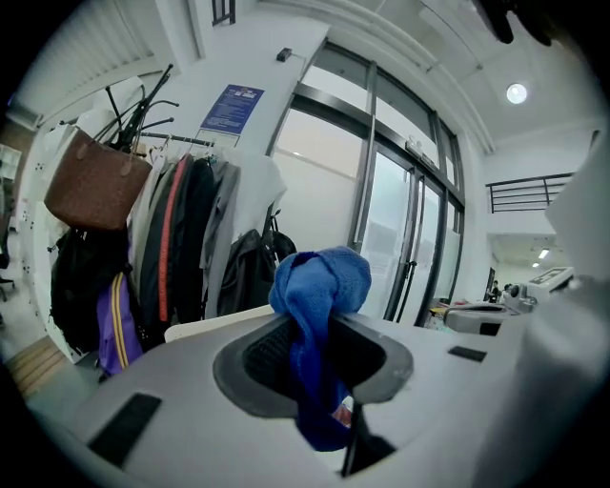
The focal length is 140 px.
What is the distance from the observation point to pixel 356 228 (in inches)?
49.90

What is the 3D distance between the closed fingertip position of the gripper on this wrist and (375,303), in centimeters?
171.2

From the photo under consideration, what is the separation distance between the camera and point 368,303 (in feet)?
4.79

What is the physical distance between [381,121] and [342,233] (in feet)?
4.92

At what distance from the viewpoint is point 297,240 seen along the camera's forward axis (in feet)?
4.04

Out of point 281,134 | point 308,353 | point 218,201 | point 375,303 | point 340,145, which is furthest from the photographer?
point 375,303

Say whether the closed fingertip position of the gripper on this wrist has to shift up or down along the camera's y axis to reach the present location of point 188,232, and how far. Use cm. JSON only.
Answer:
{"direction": "up", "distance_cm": 8.9}

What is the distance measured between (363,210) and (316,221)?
470 millimetres

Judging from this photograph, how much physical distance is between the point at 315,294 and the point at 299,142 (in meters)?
1.47

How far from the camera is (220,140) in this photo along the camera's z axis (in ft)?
2.29

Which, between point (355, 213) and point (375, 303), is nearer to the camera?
point (355, 213)

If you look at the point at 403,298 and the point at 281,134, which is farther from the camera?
the point at 403,298

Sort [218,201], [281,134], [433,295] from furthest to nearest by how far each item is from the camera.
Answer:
[433,295] > [281,134] > [218,201]

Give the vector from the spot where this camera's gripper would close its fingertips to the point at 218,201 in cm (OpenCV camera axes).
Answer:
(-34.2, -20.4, 36.9)

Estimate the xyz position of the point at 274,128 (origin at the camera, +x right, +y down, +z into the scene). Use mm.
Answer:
(-280, -945, 996)

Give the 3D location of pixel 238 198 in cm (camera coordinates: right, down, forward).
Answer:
(-32.7, -20.4, 62.9)

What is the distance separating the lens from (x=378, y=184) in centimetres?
141.1

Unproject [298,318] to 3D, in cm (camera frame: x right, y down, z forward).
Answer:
(-0.6, 5.3, 9.1)

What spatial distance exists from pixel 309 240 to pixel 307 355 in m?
1.17

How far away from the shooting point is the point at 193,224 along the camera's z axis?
0.45m

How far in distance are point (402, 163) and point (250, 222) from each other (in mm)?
1904

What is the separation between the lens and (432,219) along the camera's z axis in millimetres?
1706

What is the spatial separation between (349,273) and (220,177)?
623mm

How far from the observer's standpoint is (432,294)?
5.608ft

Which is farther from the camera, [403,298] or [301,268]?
[403,298]

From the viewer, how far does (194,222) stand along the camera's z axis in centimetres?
45.0

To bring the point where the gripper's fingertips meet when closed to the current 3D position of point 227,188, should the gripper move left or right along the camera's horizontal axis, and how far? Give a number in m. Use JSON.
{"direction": "left", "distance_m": 0.316}
